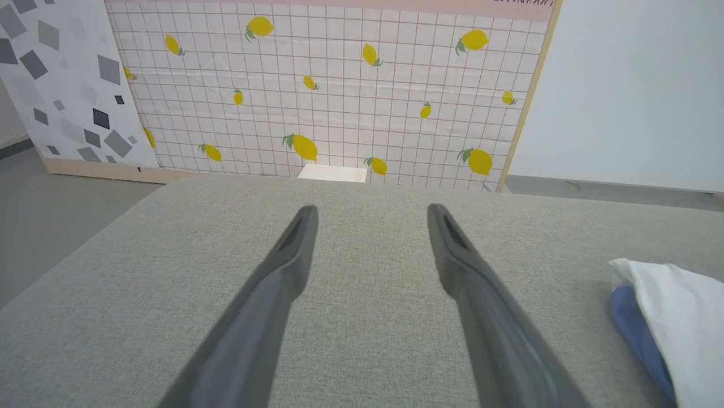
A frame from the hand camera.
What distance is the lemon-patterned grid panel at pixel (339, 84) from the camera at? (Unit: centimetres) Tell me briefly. The range from the camera to the lemon-patterned grid panel at pixel (339, 84) is 85.4 cm.
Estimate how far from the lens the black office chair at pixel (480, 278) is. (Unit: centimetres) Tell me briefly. I can't answer that: there isn't a black office chair in the photo.
